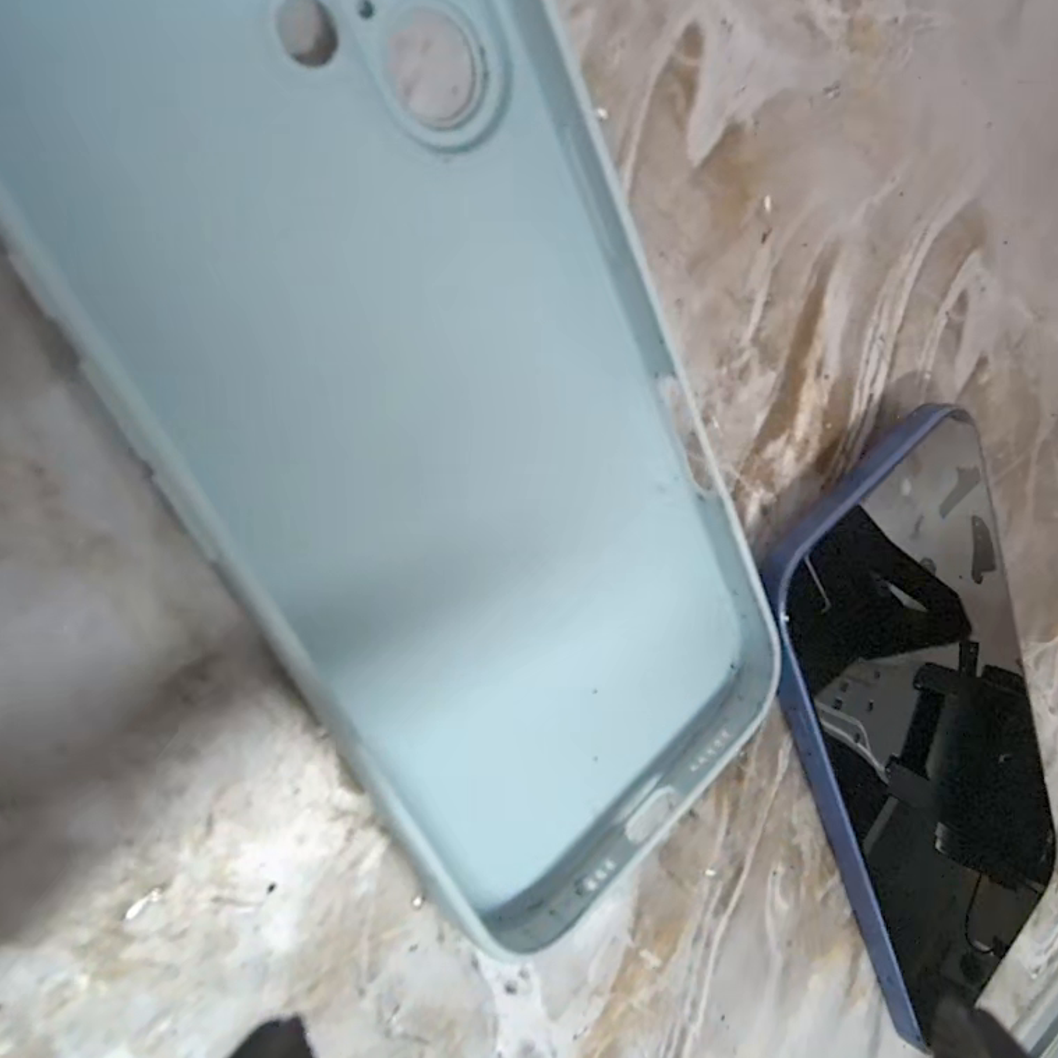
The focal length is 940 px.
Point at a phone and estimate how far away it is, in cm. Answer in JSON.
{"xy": [902, 686], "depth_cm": 20.9}
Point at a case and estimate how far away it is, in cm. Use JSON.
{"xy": [307, 209], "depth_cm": 12.3}
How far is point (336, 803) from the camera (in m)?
0.136
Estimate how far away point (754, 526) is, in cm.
18.6
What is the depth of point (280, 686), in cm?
12.9
